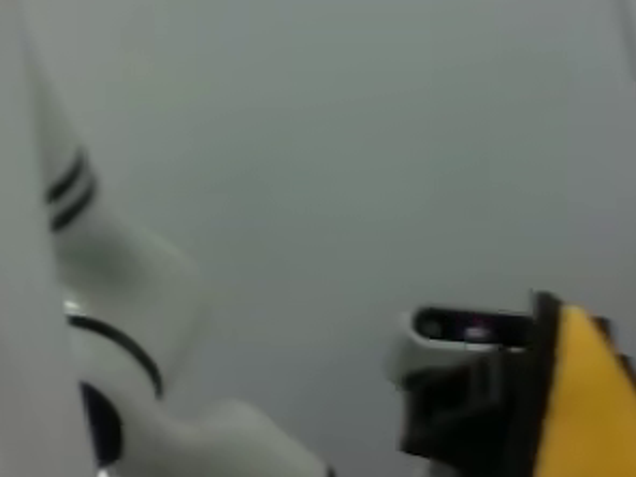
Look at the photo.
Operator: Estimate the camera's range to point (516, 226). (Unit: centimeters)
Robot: 84.0
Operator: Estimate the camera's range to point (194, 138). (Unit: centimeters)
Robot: 82.5
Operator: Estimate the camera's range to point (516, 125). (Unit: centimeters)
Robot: 82.8
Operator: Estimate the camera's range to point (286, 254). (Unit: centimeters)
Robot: 84.1
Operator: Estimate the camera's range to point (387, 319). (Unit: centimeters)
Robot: 85.0
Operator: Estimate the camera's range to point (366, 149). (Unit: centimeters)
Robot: 82.9
